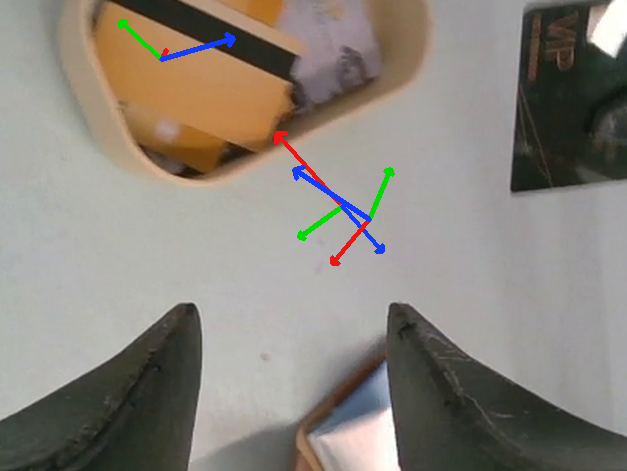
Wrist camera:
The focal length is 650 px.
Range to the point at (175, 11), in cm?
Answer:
roughly 26.9 centimeters
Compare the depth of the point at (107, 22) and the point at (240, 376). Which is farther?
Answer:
the point at (240, 376)
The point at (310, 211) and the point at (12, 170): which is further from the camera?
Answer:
the point at (310, 211)
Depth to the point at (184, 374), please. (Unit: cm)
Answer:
roughly 12.2 centimeters
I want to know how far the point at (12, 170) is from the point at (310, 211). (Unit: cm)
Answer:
roughly 15.7 centimeters
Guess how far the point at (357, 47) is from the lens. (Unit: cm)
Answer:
roughly 36.0 centimeters
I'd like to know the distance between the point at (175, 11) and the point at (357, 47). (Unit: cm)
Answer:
roughly 12.3 centimeters
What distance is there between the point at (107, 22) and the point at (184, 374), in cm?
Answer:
roughly 18.2 centimeters
